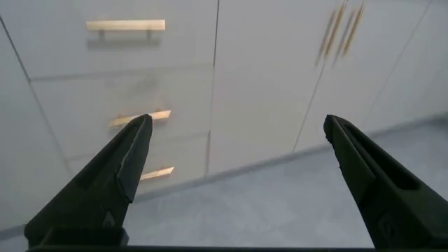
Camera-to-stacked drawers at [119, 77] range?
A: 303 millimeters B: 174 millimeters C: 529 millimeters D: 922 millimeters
C

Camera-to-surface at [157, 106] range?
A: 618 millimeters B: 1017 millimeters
A

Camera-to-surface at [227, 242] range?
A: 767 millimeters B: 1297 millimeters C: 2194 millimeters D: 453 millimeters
A

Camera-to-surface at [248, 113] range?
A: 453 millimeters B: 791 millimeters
B

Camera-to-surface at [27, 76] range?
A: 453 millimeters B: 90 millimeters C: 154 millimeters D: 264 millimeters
A

